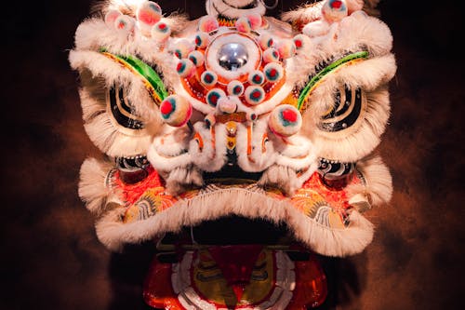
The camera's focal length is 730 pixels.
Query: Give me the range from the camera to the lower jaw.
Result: 1.51 metres.
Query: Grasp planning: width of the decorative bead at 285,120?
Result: Just about 0.06 metres.
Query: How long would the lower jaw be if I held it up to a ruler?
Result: Probably 0.35 metres.
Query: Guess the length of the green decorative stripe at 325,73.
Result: Estimated 0.16 metres.
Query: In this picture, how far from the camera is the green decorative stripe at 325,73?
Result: 1.37 metres from the camera.
